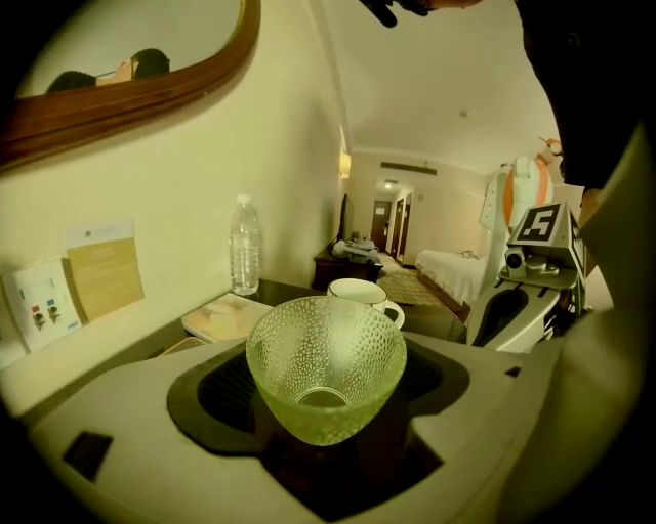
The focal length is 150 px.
The spot at (x=250, y=151) and the spot at (x=385, y=170): which one is nearer to the camera? Reply in plain English.
The spot at (x=250, y=151) is closest.
Work out whether the spot at (x=397, y=146) or the spot at (x=448, y=287) is the more distant one. Reply in plain English.
The more distant is the spot at (x=397, y=146).
So which is further, the spot at (x=206, y=320) or the spot at (x=409, y=250)? Reply in plain English.
The spot at (x=409, y=250) lies farther out.
how far the spot at (x=397, y=275) from the spot at (x=448, y=287)
Answer in metres. Reply in plain English.
1.1 m
How far is the spot at (x=397, y=275) from me, looking through this camera (metres)? Reply in plain English.
Close to 3.2 m.
Give an estimate of the distance between the spot at (x=250, y=151) and the spot at (x=206, y=320). Answer in metres. Reply in plain English.
Close to 0.4 m.
